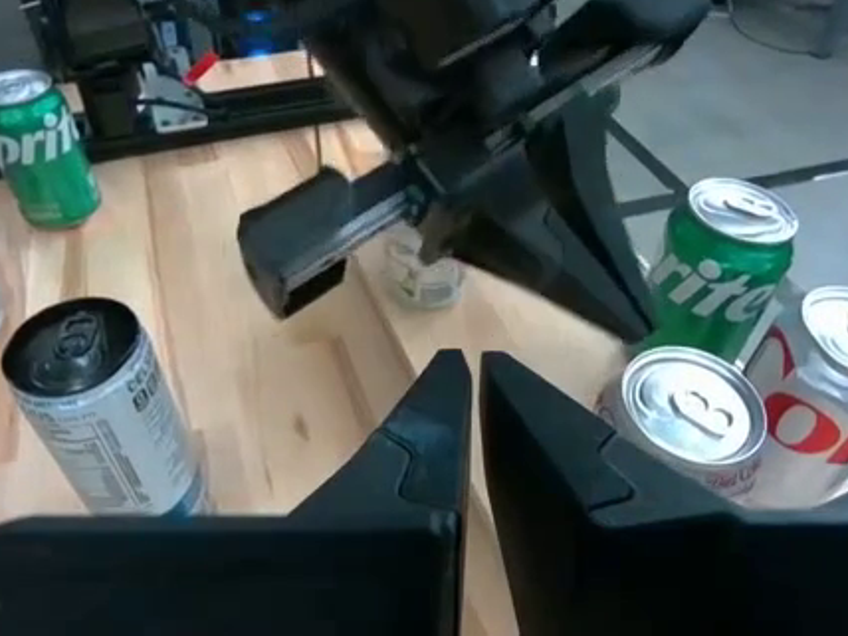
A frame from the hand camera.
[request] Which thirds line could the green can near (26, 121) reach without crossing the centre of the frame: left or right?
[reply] Left
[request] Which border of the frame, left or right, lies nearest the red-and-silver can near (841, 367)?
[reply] Right
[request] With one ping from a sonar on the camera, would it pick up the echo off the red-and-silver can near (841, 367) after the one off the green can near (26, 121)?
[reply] No
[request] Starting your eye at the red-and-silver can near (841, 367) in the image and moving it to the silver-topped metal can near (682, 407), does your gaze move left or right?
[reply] Left
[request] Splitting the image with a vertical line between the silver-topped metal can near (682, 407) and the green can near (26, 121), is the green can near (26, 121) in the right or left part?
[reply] Left
